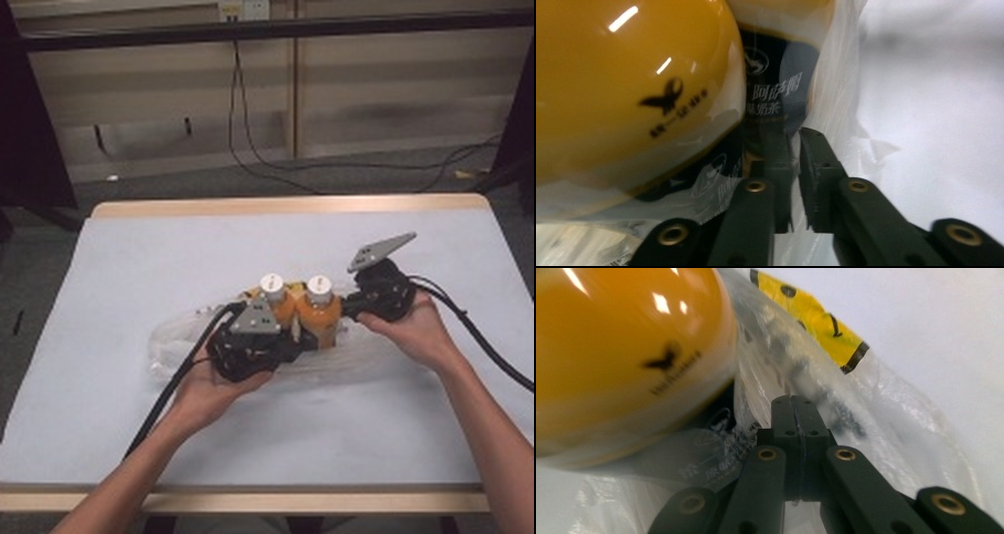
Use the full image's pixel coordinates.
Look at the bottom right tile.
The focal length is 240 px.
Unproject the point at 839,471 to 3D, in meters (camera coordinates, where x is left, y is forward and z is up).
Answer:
(-0.018, 0.063, -0.019)

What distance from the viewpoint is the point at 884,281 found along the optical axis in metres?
0.24

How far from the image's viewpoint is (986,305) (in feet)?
0.69

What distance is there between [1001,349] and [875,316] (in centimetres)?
9.7

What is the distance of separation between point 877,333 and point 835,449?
16.9 centimetres

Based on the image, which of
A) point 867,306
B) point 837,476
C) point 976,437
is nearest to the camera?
point 837,476

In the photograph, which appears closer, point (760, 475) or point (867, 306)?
point (760, 475)

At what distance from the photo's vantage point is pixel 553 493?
161 mm

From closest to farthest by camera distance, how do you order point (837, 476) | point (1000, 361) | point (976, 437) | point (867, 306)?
point (837, 476) → point (976, 437) → point (1000, 361) → point (867, 306)

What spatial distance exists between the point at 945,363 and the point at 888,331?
0.165ft

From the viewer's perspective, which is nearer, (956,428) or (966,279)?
(956,428)

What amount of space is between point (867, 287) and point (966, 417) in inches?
5.93

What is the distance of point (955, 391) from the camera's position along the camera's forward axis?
17.1 centimetres

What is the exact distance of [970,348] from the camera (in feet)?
0.62

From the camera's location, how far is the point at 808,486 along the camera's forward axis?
0.253 feet

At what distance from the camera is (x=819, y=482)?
0.08 meters

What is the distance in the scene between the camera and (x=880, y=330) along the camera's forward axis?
20.8 centimetres

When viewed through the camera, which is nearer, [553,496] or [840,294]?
[553,496]

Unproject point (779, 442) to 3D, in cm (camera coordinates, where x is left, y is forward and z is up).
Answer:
(-0.3, 7.8, -1.4)

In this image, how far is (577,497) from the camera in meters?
0.16

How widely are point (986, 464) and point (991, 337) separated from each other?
0.11 metres

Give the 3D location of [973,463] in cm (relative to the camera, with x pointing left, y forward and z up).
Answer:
(-12.4, 14.5, -3.8)

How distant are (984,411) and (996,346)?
0.07 metres
